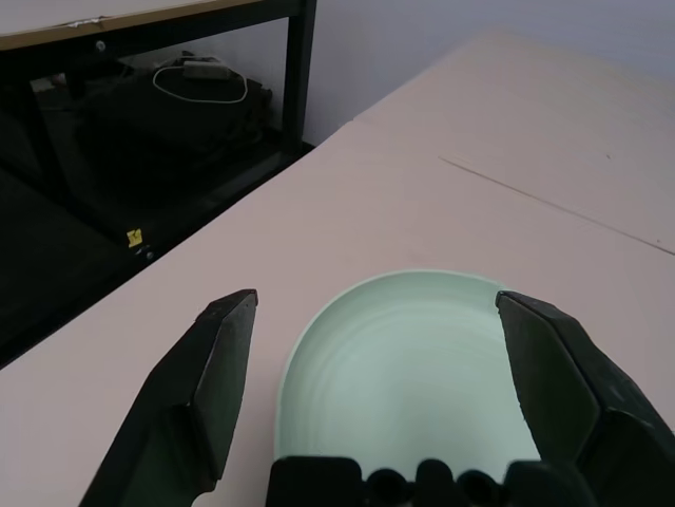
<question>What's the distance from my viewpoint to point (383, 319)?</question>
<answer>I'd say 234 mm.</answer>
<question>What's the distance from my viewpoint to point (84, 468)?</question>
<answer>I'd say 174 mm.</answer>
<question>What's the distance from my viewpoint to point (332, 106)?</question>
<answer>I'd say 1497 mm.</answer>
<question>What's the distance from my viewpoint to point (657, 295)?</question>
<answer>I'd say 310 mm.</answer>
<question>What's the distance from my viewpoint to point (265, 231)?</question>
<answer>I'd say 296 mm.</answer>
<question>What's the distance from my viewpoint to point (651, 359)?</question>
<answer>I'd say 264 mm.</answer>
